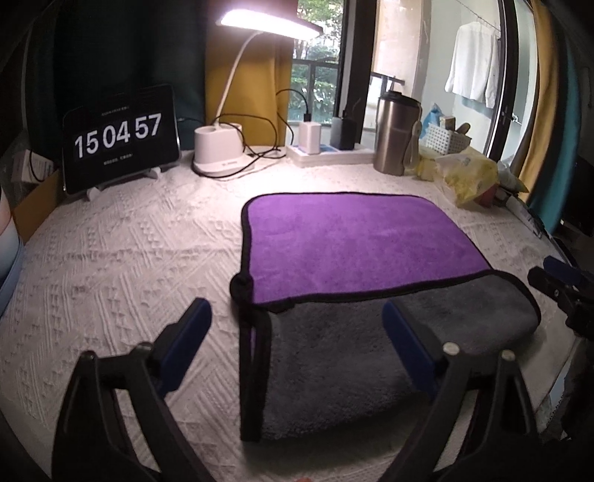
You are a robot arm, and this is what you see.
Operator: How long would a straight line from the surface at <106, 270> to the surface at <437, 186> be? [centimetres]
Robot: 55.4 cm
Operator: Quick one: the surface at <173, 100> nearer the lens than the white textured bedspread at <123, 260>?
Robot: no
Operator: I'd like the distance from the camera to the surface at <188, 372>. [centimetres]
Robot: 12.1 cm
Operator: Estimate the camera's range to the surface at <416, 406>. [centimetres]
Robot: 10.6 cm
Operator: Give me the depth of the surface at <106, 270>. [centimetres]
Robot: 17.4 cm
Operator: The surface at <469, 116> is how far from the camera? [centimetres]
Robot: 134.5 cm
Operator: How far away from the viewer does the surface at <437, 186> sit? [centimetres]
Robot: 39.5 cm
